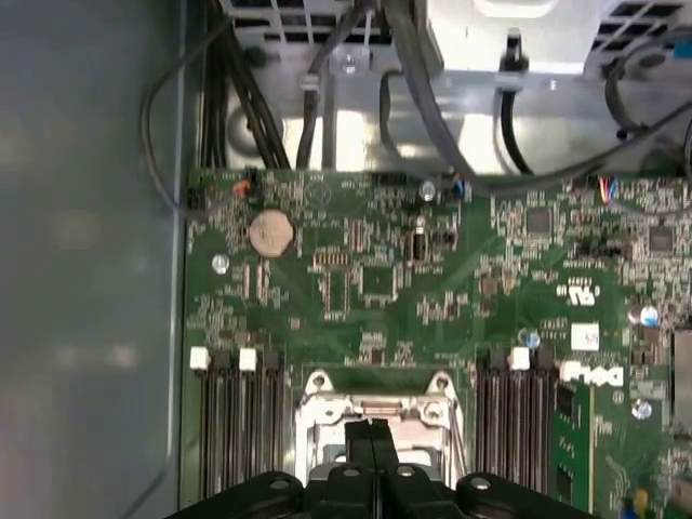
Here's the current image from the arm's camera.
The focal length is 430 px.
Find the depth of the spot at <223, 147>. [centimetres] Approx. 21.3 centimetres.
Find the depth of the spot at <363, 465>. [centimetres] Approx. 11.6 centimetres.
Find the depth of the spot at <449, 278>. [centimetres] Approx. 19.7 centimetres.
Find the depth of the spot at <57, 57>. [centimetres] Approx. 11.1 centimetres.
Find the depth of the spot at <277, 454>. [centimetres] Approx. 19.2 centimetres.
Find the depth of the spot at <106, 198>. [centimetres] Approx. 13.6 centimetres.
